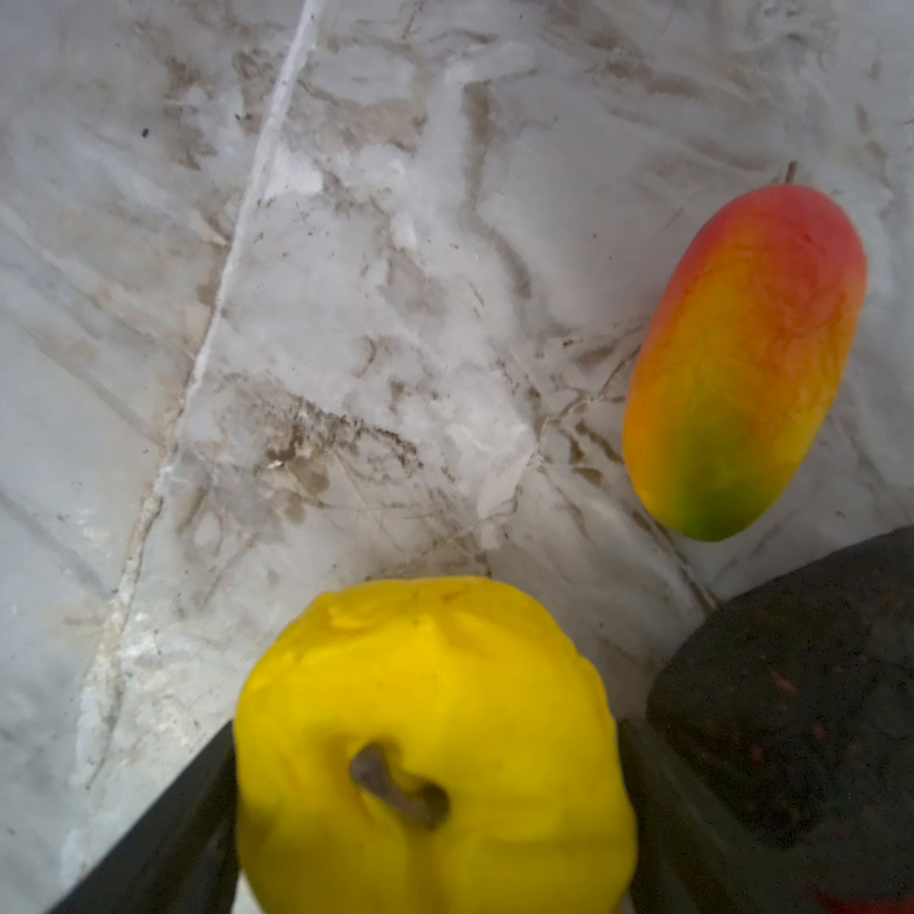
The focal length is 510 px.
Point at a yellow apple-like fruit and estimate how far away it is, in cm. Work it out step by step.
Location: (433, 782)
Endpoints: (236, 745), (616, 745)
Span in the image = 616 - 236 = 380 px
True span ≈ 5.8 cm
Distance = focal length × true span / span in the image = 510 × 5.8 / 380 = 7.8 cm
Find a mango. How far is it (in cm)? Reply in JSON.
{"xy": [748, 340], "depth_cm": 10.7}
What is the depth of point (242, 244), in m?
0.152
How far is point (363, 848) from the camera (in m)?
0.072
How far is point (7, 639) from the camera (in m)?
0.132
